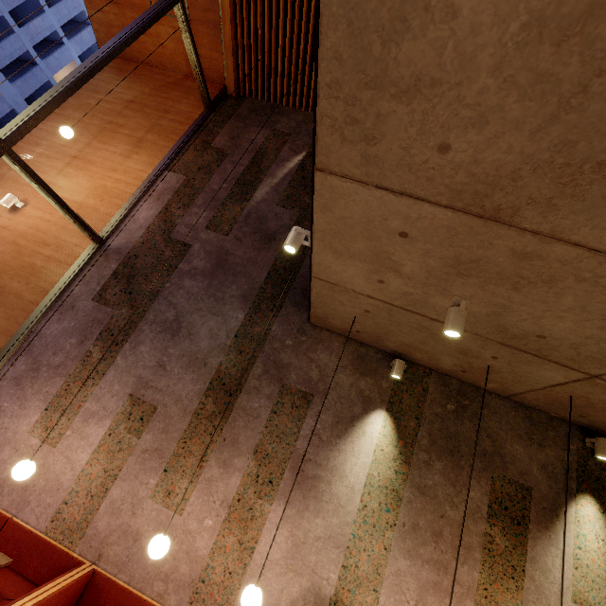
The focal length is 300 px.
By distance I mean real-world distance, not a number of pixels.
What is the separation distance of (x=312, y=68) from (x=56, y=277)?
656 cm

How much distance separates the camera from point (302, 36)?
239 inches

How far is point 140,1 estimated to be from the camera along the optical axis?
271 inches

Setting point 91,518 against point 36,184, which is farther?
point 36,184

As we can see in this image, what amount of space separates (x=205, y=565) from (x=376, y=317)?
3578 mm

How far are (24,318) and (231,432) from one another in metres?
3.92

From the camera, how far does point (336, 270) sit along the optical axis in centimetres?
314

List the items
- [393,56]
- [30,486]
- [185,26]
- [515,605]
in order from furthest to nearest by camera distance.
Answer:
1. [185,26]
2. [30,486]
3. [515,605]
4. [393,56]

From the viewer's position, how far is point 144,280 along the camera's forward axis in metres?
5.19

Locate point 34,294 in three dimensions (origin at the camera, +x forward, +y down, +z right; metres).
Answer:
(5.09, -0.14, -4.51)

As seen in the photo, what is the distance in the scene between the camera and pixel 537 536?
3.67 m

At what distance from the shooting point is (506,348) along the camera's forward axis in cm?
317

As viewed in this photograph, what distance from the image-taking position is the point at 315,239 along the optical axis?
2811 mm

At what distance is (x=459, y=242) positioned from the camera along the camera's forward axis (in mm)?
2166

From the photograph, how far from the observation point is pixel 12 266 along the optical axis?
17.5 ft

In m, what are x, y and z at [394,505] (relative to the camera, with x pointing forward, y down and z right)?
(3.82, 2.55, 1.15)

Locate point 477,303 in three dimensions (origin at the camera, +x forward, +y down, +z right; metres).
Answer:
(2.69, 0.00, 1.55)

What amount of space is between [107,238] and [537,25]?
20.5ft

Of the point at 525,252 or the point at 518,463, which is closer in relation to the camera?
the point at 525,252

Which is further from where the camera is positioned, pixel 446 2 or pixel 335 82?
pixel 335 82

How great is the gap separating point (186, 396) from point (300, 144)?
550cm

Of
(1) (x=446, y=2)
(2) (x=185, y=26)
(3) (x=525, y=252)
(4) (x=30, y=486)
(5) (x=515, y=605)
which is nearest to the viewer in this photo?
(1) (x=446, y=2)

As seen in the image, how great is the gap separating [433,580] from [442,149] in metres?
4.52
